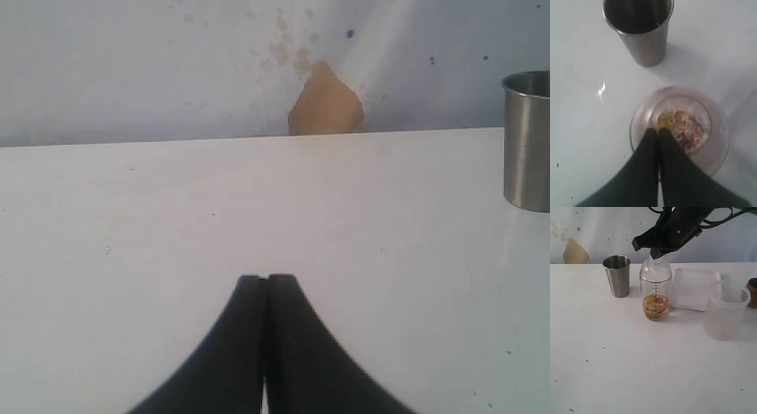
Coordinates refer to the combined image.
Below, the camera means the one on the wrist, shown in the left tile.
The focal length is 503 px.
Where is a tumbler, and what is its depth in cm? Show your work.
Location: (543, 139)
Endpoints: (544, 71), (544, 212)
Size in the image = 212 - 71 = 141 px
Actual size ≈ 14.3 cm
Depth = focal length × actual size / size in the image = 503 × 14.3 / 141 = 51.0 cm
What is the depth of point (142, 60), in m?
0.735
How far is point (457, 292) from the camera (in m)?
0.398
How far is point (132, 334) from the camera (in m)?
0.378
